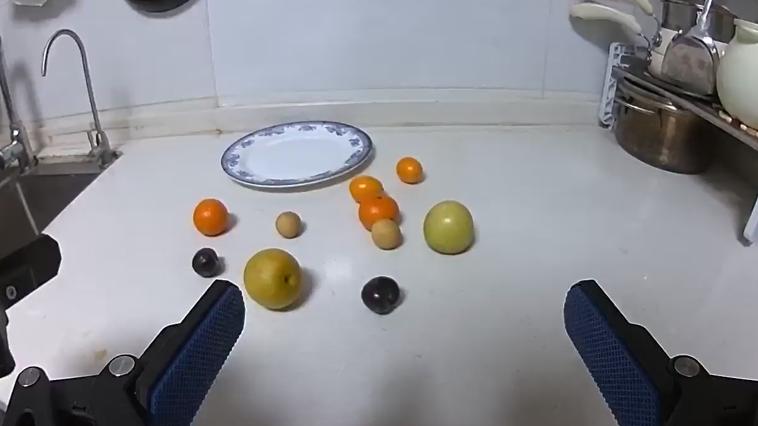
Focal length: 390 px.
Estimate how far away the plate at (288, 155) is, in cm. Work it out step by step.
Physical size ~ 21.8 cm
Edge pixels: (221, 164), (372, 145)
Size in the image = sqrt((372 - 221)**2 + (164 - 145)**2) = 152 px
Distance = focal length * physical size / size in the image = 390 * 21.8 / 152 = 55.9 cm
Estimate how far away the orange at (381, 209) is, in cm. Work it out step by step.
Physical size ~ 4.0 cm
Edge pixels: (359, 217), (396, 204)
Size in the image = sqrt((396 - 359)**2 + (217 - 204)**2) = 39 px
Distance = focal length * physical size / size in the image = 390 * 4.0 / 39 = 40.0 cm
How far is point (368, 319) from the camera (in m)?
0.288
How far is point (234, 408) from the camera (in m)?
0.204
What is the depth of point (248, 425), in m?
0.194
